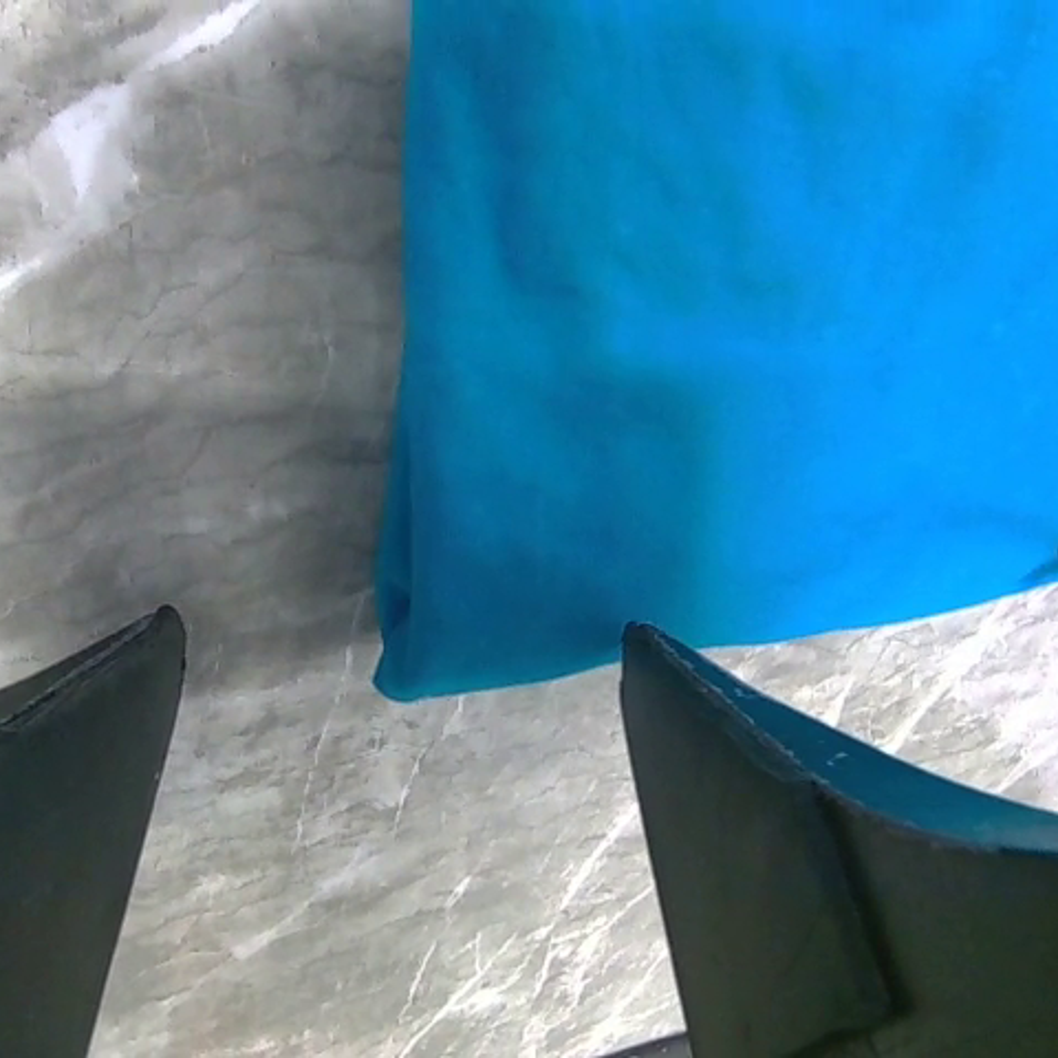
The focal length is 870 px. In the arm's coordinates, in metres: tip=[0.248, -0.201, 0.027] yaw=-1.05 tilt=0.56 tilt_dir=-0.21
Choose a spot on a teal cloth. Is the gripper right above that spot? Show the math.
Teal cloth: pixel (772, 364)
Going straight down, the gripper lands at: (368, 590)
Error right in the image ≈ 0.079 m
Error up in the image ≈ 0.038 m
Image right, in the arm's axes = (cos(yaw), sin(yaw)) = (cos(-1.05), sin(-1.05)) = (0.498, -0.867)
Image up, in the arm's axes = (-sin(yaw), cos(yaw)) = (0.867, 0.498)
Move = error right × image right + error up × image up = 0.079 × (0.498, -0.867) + 0.038 × (0.867, 0.498) = (0.072, -0.050) m
Target = tip + move = (0.248, -0.201) + (0.072, -0.050) = (0.320, -0.251) m
Distance to move = √(0.072² + (-0.050)²) = 0.088 m
Lined up (within 0.02 m)? 0.088 ≥ 0.02, so no
